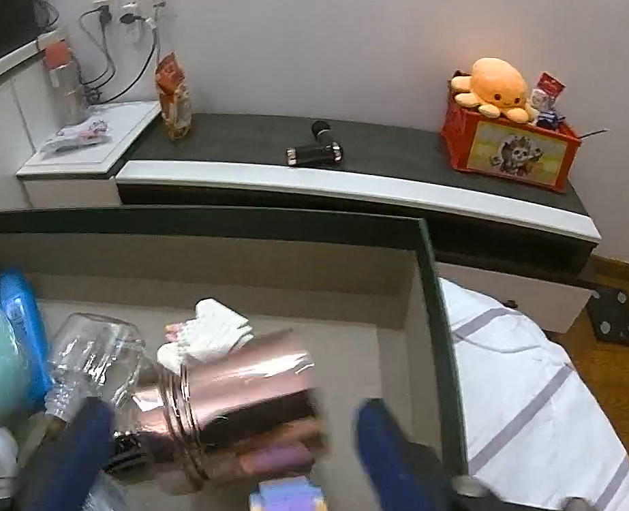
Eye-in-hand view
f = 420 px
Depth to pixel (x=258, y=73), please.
1062 mm.

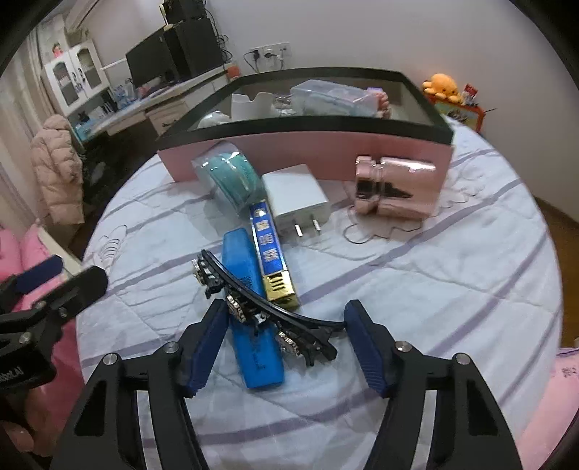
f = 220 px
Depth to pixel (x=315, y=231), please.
153 mm.

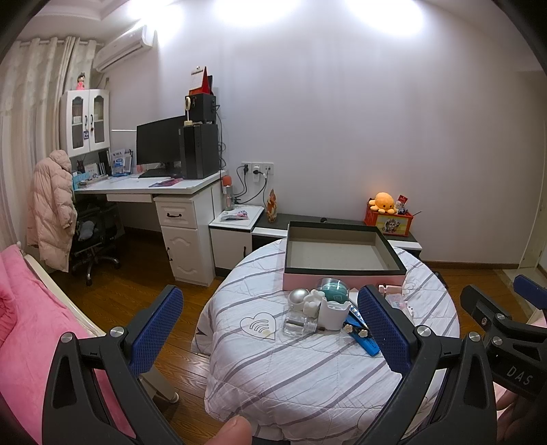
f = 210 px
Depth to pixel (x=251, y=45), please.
1141 mm.

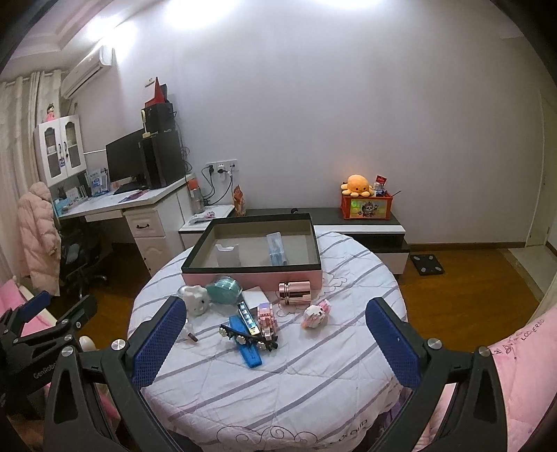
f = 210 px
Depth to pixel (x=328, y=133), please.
1268 mm.

